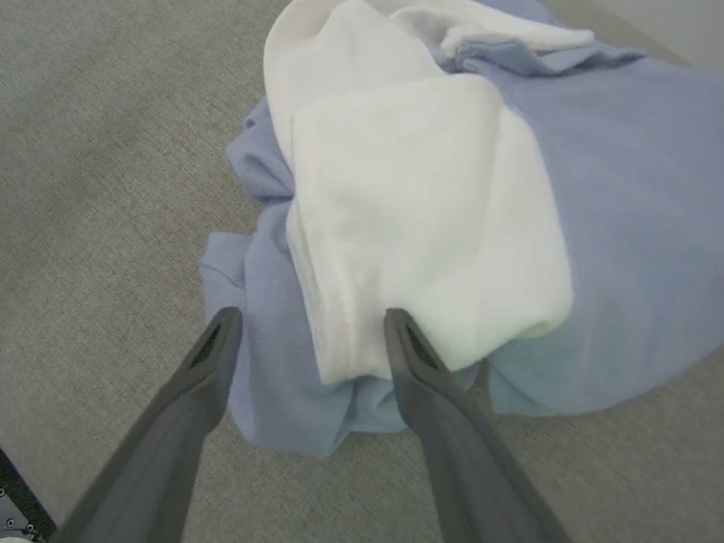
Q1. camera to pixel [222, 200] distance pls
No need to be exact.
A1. 170 millimetres

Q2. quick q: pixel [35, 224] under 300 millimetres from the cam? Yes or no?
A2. Yes

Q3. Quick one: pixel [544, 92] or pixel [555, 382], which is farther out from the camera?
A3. Pixel [544, 92]

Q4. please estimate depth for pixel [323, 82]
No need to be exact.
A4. 141 millimetres

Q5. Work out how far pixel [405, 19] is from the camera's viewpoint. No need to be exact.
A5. 163 millimetres

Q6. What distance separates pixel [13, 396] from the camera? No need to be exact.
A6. 139 millimetres

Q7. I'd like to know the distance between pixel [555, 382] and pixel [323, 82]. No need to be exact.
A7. 135 millimetres

